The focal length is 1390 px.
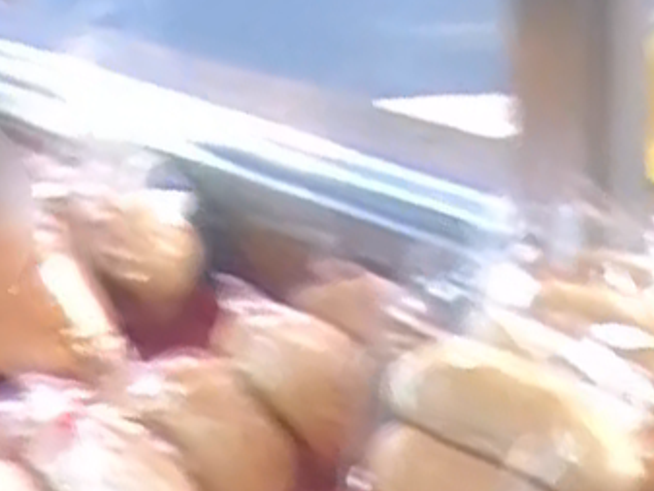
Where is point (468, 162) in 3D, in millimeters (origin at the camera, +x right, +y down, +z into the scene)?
(116, -68, 1136)

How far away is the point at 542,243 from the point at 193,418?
0.203 m

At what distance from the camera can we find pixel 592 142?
71.1 cm

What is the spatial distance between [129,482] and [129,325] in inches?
9.55

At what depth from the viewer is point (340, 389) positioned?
703 millimetres

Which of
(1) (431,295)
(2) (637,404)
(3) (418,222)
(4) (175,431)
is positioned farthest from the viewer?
(3) (418,222)

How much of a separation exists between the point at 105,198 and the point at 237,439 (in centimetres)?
22.3

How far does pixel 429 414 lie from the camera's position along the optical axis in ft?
2.058

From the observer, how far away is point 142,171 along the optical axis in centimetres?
89.4

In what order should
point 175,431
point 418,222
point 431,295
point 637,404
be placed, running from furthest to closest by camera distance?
point 418,222 → point 175,431 → point 431,295 → point 637,404

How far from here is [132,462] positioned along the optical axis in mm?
697

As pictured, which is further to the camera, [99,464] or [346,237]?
[346,237]

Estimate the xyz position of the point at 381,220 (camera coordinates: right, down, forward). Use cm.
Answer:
(3.5, -1.6, 89.6)

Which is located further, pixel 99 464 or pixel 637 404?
pixel 99 464

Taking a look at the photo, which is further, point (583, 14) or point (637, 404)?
point (583, 14)

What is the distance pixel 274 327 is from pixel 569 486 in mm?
210

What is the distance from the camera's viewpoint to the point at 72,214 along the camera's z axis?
875 millimetres

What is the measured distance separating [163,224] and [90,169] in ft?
0.193

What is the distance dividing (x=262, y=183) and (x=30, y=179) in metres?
0.149

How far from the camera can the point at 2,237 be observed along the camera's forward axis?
884 mm

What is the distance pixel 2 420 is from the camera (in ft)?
2.466

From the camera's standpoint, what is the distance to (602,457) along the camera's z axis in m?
0.582

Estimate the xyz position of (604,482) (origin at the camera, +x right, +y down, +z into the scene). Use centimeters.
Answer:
(11.7, 9.9, 58.4)
